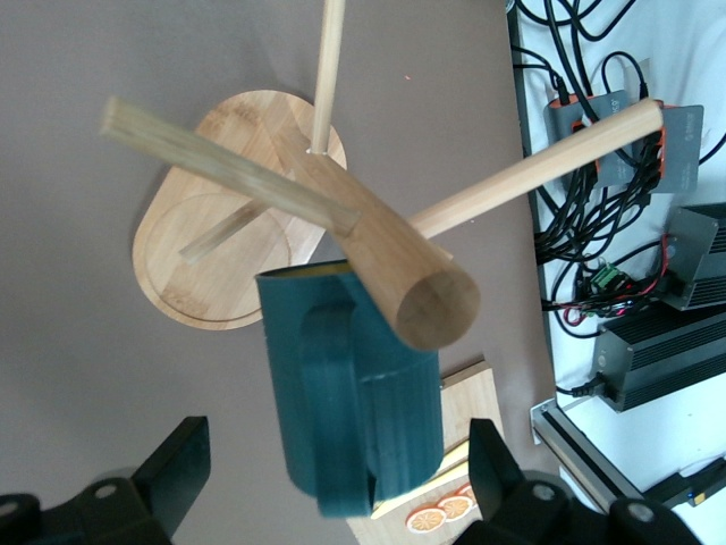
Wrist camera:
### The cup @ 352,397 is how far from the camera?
Along the camera's viewing axis, the cup @ 352,397 is 0.147 m out.

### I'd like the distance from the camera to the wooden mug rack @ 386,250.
From the viewpoint of this photo, the wooden mug rack @ 386,250 is 0.125 m away.

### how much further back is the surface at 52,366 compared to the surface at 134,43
Taking the surface at 134,43 as the reference, the surface at 52,366 is farther away by 0.079 m.

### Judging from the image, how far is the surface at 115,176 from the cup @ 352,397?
Going straight from the surface at 115,176 to the cup @ 352,397 covers 0.291 m.

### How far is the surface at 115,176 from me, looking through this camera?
In this image, the depth of the surface at 115,176 is roughly 0.335 m.

